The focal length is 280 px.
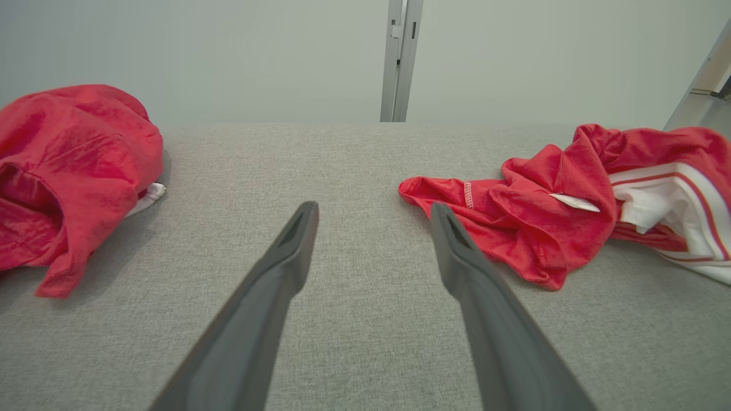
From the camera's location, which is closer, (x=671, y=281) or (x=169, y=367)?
(x=169, y=367)

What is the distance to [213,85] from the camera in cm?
68.2

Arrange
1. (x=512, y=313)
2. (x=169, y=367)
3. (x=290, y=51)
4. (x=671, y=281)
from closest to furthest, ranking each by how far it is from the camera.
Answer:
(x=512, y=313) → (x=169, y=367) → (x=671, y=281) → (x=290, y=51)

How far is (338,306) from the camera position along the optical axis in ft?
0.632

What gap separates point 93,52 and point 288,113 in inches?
17.87

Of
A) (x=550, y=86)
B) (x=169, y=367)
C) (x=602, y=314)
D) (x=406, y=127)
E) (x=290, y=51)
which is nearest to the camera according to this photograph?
(x=169, y=367)

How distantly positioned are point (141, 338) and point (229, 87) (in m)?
0.667

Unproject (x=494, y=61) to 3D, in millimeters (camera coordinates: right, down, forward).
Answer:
(347, -360, 737)

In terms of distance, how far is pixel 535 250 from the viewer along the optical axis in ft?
0.710

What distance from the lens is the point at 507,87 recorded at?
0.780 meters

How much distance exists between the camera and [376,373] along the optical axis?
165 millimetres

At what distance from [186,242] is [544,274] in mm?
285

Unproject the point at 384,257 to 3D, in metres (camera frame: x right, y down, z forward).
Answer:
(0.015, 0.050, 0.225)

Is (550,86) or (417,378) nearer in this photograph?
(417,378)

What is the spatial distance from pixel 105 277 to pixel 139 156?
107 mm

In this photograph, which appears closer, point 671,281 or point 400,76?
point 671,281

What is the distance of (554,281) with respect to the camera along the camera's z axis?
21.0cm

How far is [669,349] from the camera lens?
185mm

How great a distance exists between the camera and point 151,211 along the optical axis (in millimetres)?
254

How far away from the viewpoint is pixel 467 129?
0.456 m

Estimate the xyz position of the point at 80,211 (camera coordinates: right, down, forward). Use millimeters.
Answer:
(-192, 11, 178)

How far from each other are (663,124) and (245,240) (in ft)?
4.455

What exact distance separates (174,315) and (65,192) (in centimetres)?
11.1
